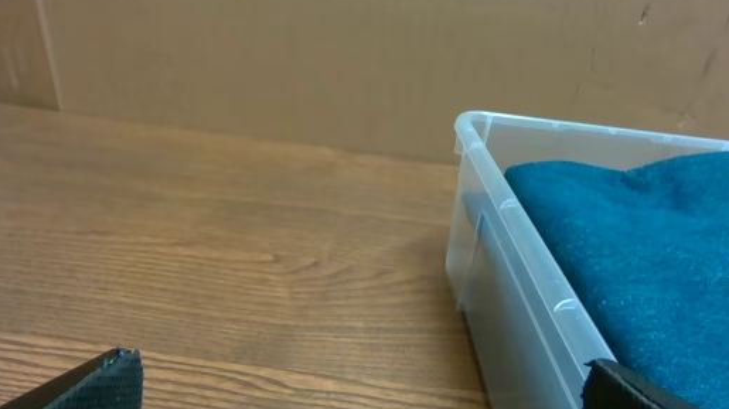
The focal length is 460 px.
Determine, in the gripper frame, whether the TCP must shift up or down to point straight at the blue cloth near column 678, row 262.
Down
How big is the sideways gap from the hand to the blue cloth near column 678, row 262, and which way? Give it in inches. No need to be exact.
Right: 6 inches
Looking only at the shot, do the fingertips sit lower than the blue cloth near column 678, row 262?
Yes
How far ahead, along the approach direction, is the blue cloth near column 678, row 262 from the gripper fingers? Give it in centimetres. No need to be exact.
13 centimetres
